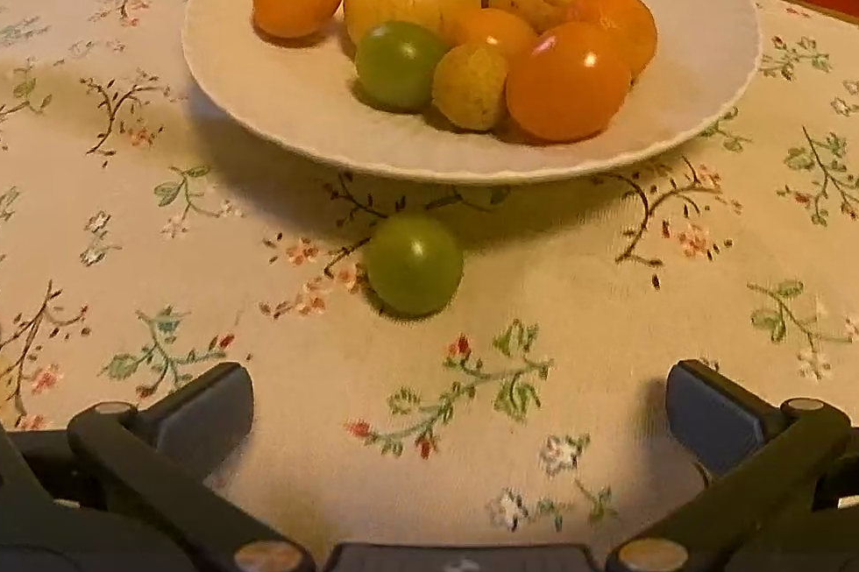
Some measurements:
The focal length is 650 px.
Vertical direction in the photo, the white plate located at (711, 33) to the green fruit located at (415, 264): down.
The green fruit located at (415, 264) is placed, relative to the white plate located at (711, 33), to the left in this shot.
